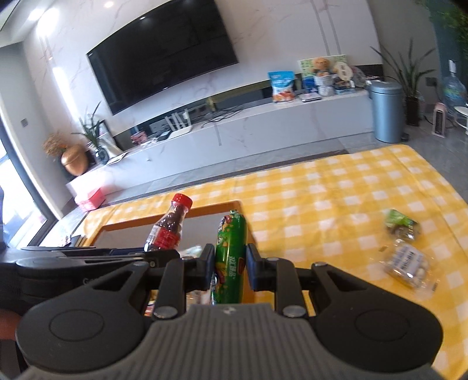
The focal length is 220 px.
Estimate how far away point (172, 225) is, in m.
0.21
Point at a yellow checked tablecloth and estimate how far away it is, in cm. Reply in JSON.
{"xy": [336, 199], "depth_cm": 39.8}
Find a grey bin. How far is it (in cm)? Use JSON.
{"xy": [386, 111], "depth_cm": 106.0}
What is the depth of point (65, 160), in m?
1.79
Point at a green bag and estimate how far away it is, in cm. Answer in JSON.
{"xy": [401, 225], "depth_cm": 25.8}
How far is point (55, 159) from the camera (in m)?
1.86
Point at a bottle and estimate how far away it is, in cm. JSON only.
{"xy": [170, 228], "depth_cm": 21.0}
